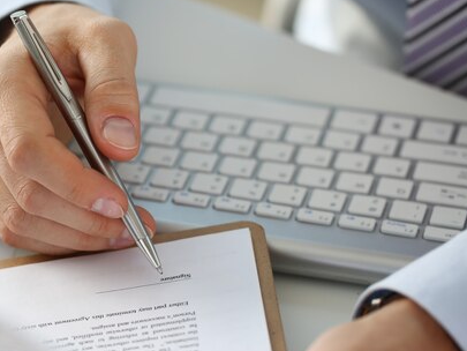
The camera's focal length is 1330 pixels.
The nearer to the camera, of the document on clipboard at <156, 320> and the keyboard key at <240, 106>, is the document on clipboard.
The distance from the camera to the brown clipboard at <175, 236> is 604mm.
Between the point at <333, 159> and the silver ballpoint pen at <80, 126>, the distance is 131mm.
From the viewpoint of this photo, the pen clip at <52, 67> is 593mm away.
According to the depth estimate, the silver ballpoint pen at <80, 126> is 592mm from the camera.
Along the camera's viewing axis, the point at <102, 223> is 592mm out.
